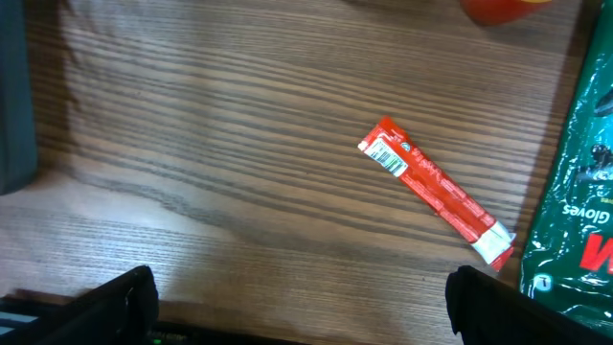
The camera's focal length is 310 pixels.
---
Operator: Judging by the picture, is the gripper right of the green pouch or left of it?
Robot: left
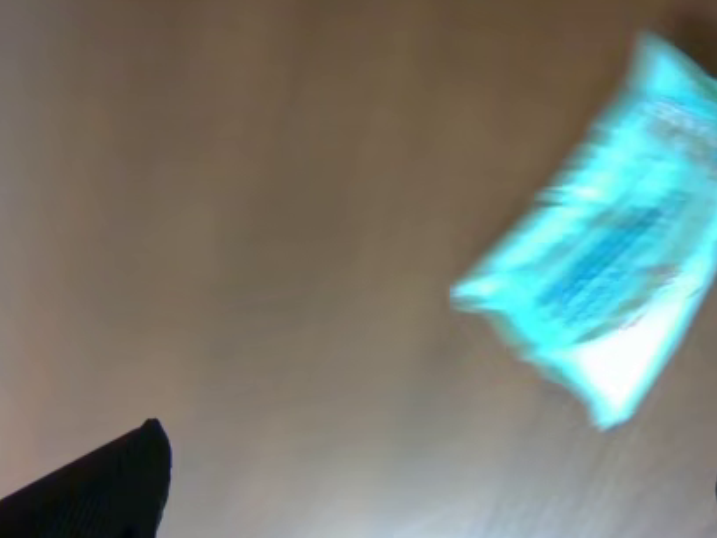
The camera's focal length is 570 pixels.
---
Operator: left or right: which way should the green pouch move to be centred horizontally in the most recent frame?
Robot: left
